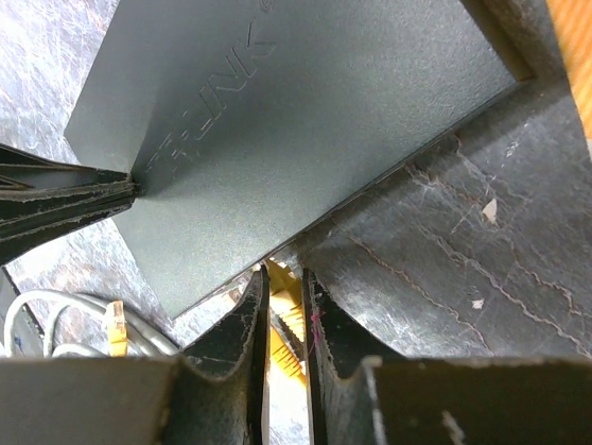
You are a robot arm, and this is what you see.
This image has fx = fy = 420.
which nearer the spot at pixel 245,206 or the spot at pixel 376,48 = The spot at pixel 376,48.
the spot at pixel 529,327 distance from viewpoint = 12 centimeters.
the spot at pixel 296,200 depth (from camera) = 12 centimeters.
the spot at pixel 318,331 ↔ the spot at pixel 529,327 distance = 7 centimeters.
